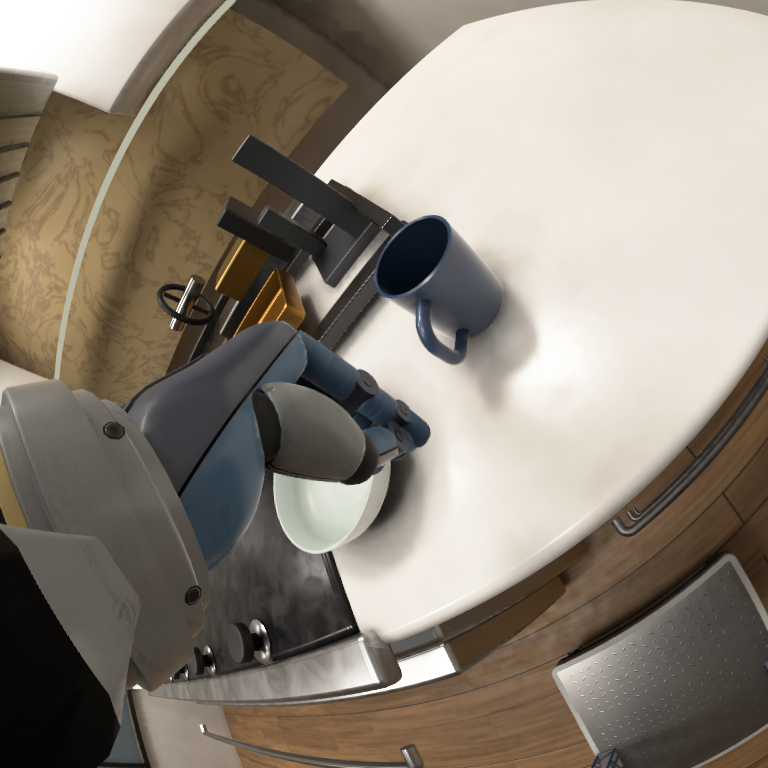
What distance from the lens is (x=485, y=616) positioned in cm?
34.7

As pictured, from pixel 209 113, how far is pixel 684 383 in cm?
211.9

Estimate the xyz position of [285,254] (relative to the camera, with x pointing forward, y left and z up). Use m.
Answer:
(0.631, 0.201, 0.264)

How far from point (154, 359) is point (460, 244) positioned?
251.9 centimetres

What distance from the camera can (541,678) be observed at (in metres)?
0.743

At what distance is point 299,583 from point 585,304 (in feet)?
1.385

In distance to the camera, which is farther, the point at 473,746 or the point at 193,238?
the point at 193,238

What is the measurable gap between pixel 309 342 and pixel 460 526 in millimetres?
186

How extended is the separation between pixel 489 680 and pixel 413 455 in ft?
4.069

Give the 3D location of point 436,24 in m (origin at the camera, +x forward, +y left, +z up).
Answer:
(0.802, -0.218, 1.495)

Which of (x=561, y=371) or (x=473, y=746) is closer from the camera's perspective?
(x=561, y=371)

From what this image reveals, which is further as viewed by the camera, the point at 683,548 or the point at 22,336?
the point at 22,336

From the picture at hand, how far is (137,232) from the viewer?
4.821 ft

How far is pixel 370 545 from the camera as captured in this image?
11.31 inches

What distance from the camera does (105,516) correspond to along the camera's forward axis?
1.21 inches

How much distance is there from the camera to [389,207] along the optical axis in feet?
1.501

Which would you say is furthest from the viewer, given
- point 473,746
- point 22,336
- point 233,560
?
point 22,336

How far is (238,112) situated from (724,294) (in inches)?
81.68

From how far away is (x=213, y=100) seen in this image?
45.97 inches

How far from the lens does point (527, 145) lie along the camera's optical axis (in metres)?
0.294

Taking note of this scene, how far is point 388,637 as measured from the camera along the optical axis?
0.781ft

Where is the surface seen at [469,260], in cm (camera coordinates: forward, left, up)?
(22.6, -6.2, 8.9)

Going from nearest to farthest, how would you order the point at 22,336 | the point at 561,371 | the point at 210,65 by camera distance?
the point at 561,371 → the point at 210,65 → the point at 22,336
